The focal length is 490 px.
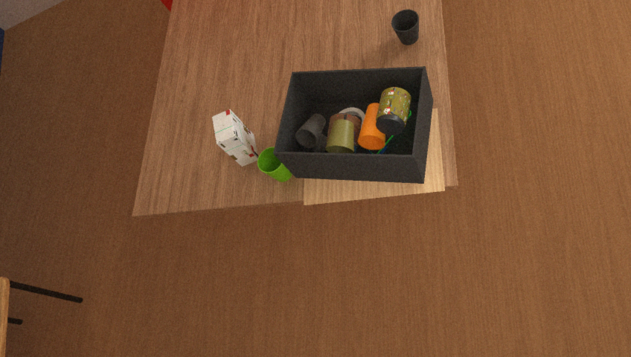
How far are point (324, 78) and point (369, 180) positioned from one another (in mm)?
318

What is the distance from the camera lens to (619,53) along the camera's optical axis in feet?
6.847

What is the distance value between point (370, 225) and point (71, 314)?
1594 millimetres

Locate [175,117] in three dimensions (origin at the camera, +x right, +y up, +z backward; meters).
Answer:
(-0.494, 0.216, -1.740)

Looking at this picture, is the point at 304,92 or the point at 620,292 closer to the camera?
the point at 304,92

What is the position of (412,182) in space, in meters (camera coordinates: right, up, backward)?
(0.264, -0.011, -1.344)

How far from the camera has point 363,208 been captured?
2197mm

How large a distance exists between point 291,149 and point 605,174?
1.294 meters

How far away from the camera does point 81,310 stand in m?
2.488

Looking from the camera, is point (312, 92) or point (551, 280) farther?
point (551, 280)

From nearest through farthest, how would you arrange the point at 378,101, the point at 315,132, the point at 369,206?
the point at 315,132, the point at 378,101, the point at 369,206

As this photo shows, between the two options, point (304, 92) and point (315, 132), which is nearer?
point (315, 132)

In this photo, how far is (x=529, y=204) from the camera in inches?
77.48

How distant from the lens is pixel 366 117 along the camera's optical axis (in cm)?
133.4

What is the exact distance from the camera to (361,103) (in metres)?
1.501

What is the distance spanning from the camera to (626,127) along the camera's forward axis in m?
1.959

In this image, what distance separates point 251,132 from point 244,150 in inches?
4.54

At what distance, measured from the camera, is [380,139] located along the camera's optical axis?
1346 mm

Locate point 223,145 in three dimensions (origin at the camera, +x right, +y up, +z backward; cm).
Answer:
(-26.7, 9.6, -143.6)

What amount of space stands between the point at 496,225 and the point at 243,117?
1.095 meters

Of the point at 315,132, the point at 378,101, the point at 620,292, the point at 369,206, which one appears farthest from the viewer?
the point at 369,206

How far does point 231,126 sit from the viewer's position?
1427 mm

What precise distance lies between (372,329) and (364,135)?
3.276 feet
